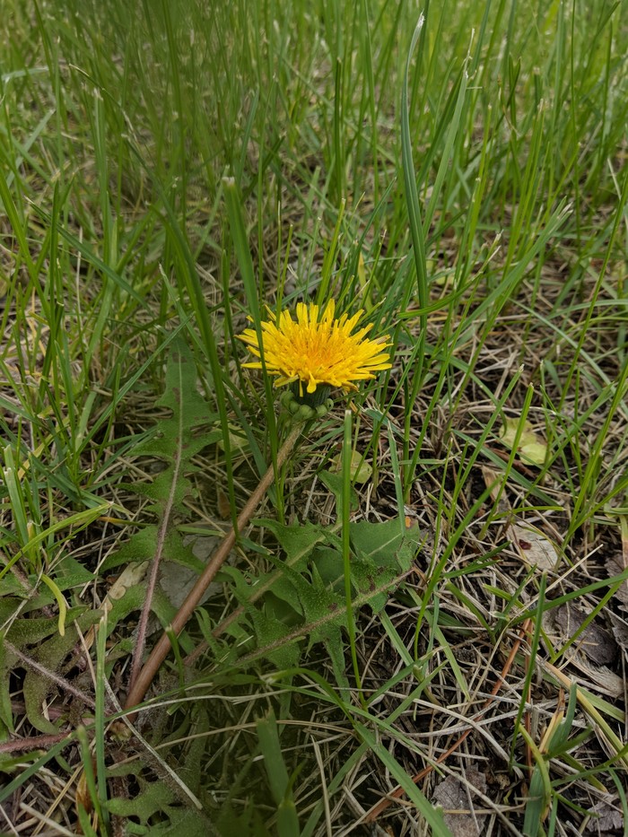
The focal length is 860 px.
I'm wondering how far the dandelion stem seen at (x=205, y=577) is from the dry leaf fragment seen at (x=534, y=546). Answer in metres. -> Straight-line distance, the dry leaf fragment seen at (x=534, y=546) to the dandelion stem seen at (x=205, y=577): 0.096 meters.
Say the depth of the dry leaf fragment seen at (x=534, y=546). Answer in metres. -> The depth of the dry leaf fragment seen at (x=534, y=546) is 0.249 meters.
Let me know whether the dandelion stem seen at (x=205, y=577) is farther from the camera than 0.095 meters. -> Yes
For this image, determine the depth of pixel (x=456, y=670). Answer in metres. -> The camera is separated from pixel (x=456, y=670) by 0.219 meters.
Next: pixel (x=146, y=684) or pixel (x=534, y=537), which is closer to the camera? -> Looking at pixel (x=146, y=684) and pixel (x=534, y=537), what sits nearer the lens is pixel (x=146, y=684).
